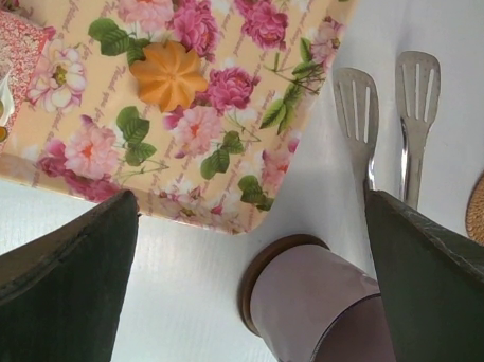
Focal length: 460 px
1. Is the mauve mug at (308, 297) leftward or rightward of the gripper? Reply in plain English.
Aligning the TCP with the mauve mug at (308, 297) requires a shift to the right.
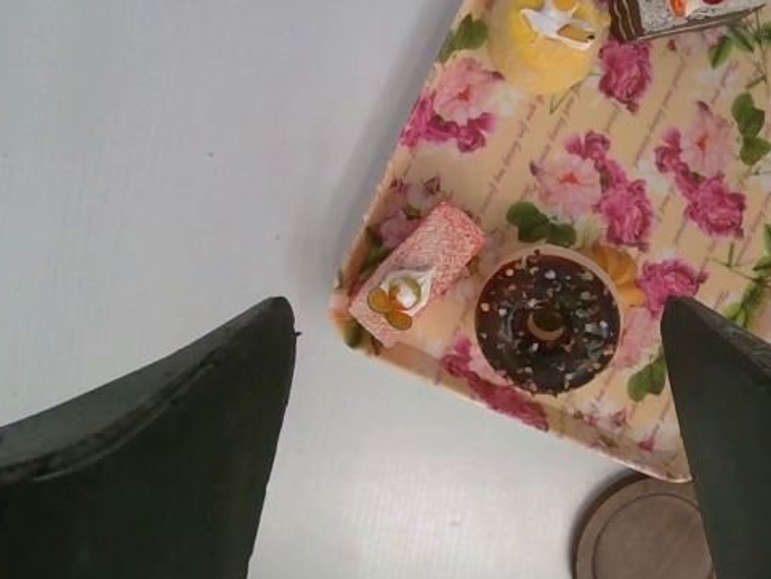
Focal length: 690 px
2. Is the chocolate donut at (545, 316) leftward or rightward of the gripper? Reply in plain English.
Aligning the TCP with the chocolate donut at (545, 316) requires a shift to the right.
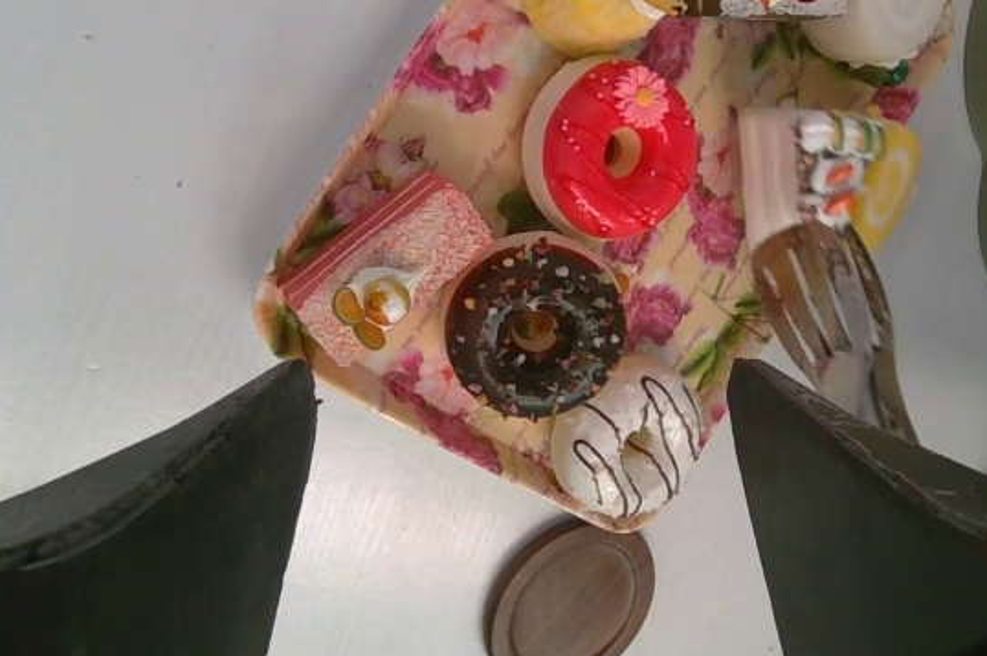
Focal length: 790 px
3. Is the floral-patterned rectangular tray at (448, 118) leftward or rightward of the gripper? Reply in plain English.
Aligning the TCP with the floral-patterned rectangular tray at (448, 118) requires a shift to the left.
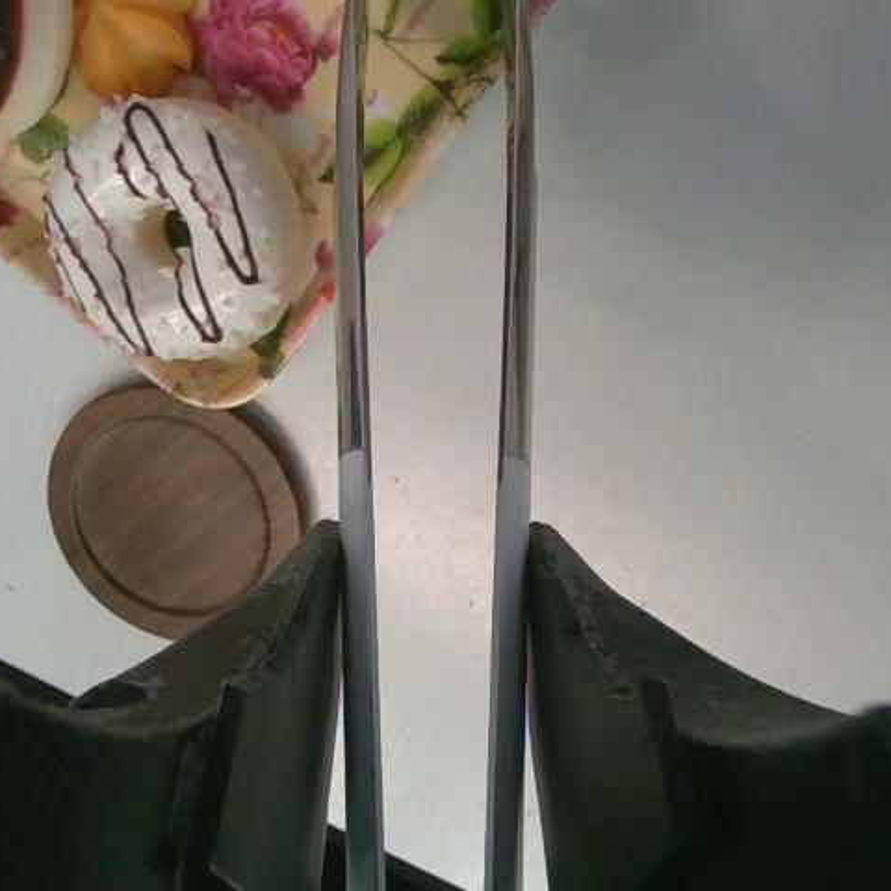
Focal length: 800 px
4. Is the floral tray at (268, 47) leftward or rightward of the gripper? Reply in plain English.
Aligning the TCP with the floral tray at (268, 47) requires a shift to the left.
